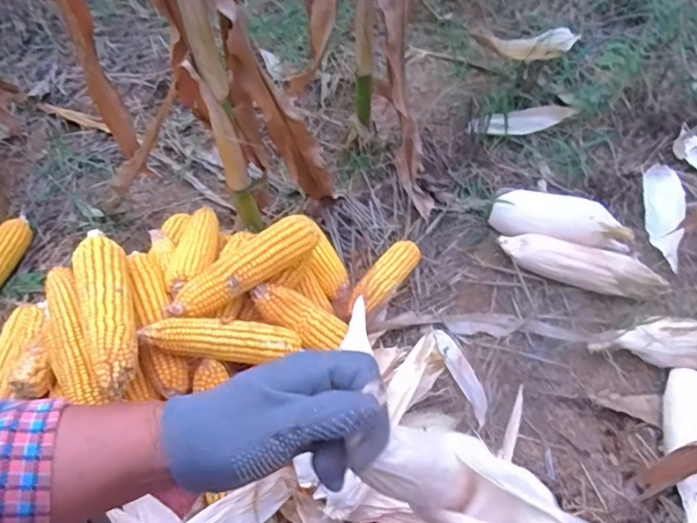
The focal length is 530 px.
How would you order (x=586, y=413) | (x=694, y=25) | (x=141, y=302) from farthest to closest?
1. (x=694, y=25)
2. (x=586, y=413)
3. (x=141, y=302)

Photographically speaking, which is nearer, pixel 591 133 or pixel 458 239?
pixel 458 239

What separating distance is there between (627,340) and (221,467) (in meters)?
0.726

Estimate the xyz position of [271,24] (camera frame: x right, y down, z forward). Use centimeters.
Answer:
(-18.7, -57.2, 129.1)

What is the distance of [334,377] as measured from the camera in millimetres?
294

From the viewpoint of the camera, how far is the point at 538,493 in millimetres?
345

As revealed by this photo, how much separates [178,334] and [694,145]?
104.2cm

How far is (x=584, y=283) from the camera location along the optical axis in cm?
90.3

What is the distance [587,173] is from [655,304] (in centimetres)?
27.9

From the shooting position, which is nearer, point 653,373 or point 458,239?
point 653,373

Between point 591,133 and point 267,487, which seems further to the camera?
point 591,133

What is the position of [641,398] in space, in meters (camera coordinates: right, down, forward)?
(0.437, 0.204, 0.796)

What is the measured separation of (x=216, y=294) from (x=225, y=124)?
0.237m

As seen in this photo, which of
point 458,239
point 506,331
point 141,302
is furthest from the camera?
point 458,239

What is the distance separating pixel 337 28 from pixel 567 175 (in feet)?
2.124

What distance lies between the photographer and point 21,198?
1120 mm

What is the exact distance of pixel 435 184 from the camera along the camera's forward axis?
1006 mm

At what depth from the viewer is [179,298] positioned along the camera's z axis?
654 millimetres

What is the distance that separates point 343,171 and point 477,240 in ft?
0.989

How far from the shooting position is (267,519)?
0.683m

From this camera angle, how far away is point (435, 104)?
3.774ft

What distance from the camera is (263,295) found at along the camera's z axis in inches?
28.42

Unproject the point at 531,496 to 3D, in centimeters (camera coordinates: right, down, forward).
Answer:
(11.9, 15.3, 34.4)
